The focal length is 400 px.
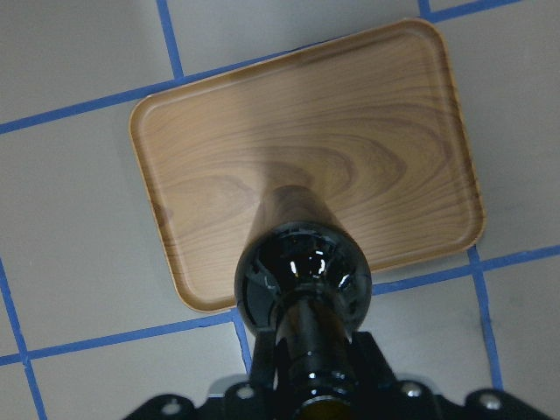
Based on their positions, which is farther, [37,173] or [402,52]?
[37,173]

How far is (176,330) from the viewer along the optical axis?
16.62 inches

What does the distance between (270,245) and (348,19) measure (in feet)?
0.910

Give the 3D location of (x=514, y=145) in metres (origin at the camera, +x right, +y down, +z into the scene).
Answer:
(0.219, -0.060, 0.384)

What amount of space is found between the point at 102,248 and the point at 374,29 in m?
0.345

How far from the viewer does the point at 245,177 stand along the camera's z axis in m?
0.400

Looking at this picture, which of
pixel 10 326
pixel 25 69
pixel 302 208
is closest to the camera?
pixel 302 208

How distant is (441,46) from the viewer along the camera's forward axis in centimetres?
37.5

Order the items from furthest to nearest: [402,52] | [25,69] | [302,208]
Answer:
[25,69] → [402,52] → [302,208]

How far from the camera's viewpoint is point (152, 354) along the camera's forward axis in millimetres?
427

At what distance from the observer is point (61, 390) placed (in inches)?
17.24

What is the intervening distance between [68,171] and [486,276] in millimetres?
433

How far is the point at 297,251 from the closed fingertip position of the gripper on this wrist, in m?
0.051

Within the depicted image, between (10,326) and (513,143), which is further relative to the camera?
(10,326)

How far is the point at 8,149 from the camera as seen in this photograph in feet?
1.363

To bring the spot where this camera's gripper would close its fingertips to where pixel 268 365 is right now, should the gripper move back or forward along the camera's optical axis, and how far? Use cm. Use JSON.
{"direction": "back", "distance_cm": 2.8}

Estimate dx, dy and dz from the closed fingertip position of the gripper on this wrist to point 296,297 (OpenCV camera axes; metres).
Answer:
(-0.006, -0.020, 0.017)

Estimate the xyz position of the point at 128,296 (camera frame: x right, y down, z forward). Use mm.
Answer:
(-162, 91, 422)

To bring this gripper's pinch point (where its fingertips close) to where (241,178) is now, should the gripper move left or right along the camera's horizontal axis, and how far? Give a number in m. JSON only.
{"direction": "left", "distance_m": 0.054}

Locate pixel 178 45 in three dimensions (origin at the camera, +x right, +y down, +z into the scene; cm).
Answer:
(-10.3, -15.9, 39.5)

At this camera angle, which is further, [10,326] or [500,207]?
[10,326]

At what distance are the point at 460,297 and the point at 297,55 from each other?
0.284 m

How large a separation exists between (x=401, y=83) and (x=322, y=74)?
2.94 inches

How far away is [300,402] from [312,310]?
49mm

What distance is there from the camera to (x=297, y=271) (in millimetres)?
190

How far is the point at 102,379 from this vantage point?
0.433m

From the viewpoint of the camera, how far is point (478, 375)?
407 millimetres
